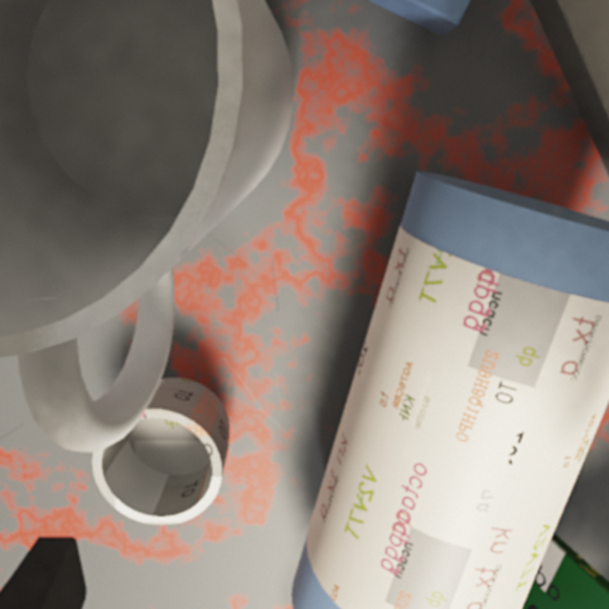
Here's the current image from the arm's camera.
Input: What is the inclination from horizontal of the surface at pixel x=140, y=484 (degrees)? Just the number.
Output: 87
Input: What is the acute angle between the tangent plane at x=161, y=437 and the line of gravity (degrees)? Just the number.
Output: 90
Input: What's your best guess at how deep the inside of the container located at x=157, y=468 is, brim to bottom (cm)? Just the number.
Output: 2.2
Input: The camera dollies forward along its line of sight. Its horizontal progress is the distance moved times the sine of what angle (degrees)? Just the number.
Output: 17
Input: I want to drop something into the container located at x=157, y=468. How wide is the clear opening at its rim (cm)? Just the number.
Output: 3.5
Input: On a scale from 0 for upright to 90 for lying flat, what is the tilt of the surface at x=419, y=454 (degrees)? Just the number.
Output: 58
